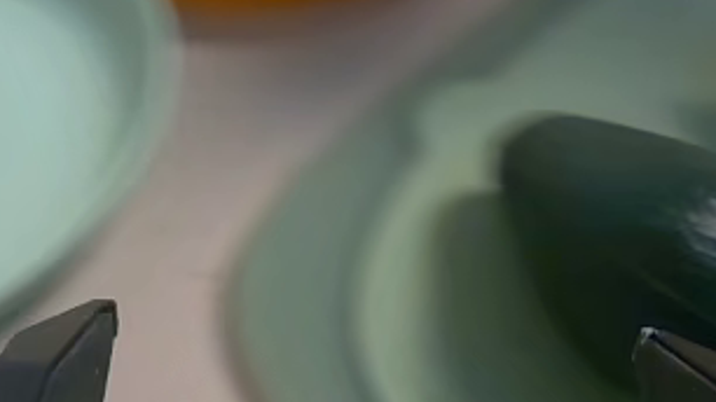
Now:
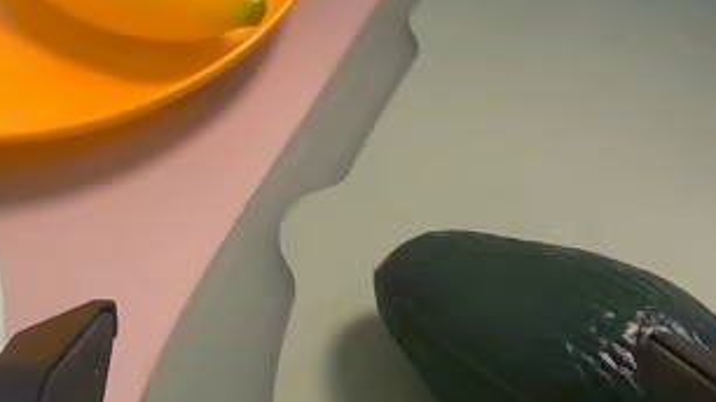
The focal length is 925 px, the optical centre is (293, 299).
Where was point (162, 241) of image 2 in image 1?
[316, 93]
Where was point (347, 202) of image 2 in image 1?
[493, 97]
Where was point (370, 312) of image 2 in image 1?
[489, 187]
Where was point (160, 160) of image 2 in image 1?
[334, 29]
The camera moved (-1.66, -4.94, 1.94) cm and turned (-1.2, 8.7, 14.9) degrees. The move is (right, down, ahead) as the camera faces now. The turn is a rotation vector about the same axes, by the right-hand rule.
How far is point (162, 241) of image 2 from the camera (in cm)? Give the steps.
In image 1: (316, 93)
Lens distortion: small
Without the rotation = (316, 93) rotated by (1.2, -8.7, -14.9) degrees = (119, 90)
Parallax in y = 90 - 241 = -151 px
Pixels from centre = 90 - 299 = -209 px
Depth = (focal length · move down - pixels from centre · move ahead) / parallax = (925 · (-4.94) - (-209) · 1.94) / (-151) = (-4569.5 - (-405.46)) / (-151) = -4164.04 / (-151) = 27.6 cm
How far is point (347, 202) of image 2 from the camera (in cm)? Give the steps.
In image 1: (493, 97)
Lens distortion: small
Without the rotation = (493, 97) rotated by (1.2, -8.7, -14.9) degrees = (292, 54)
Parallax in y = 54 - 202 = -148 px
Pixels from centre = 54 - 299 = -245 px
Depth = (focal length · move down - pixels from centre · move ahead) / parallax = (925 · (-4.94) - (-245) · 1.94) / (-148) = (-4569.5 - (-475.3)) / (-148) = -4094.2 / (-148) = 27.7 cm
